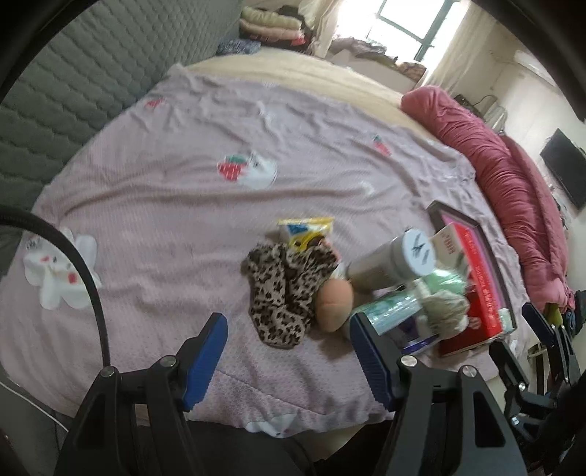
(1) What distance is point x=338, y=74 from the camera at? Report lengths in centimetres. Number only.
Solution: 102.5
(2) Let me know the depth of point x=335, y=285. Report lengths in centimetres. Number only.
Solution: 22.1
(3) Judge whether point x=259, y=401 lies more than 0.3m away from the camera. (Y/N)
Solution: N
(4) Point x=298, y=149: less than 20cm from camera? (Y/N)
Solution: N
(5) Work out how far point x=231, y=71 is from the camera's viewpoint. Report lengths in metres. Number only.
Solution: 0.595
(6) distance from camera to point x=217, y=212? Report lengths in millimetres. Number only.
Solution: 255
